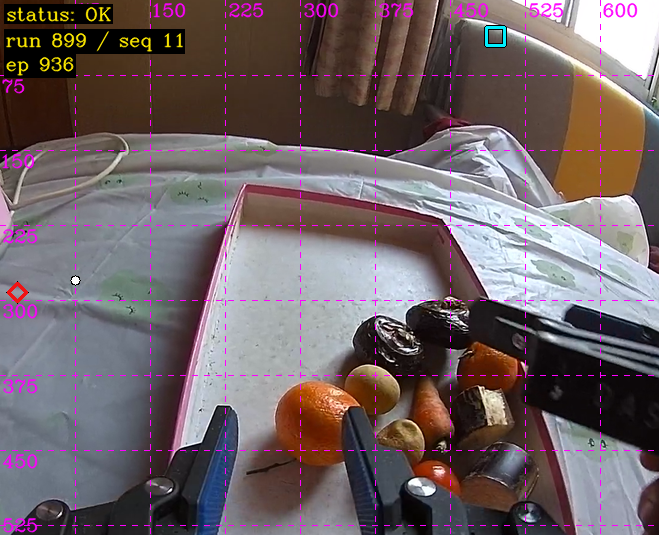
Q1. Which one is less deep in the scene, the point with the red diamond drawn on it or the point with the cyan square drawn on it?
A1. the point with the red diamond drawn on it

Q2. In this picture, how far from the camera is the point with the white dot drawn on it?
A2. 22.6 centimeters

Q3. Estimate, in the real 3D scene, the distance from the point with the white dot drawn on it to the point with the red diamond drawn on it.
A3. 5.2 centimeters

